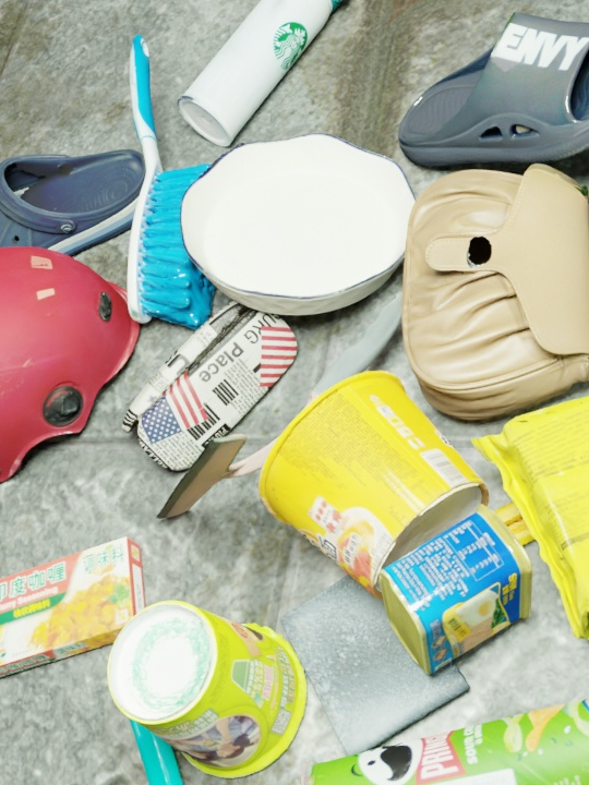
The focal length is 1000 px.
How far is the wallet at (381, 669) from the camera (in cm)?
71.6
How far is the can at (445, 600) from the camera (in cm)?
66.0
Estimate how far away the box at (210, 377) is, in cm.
86.3
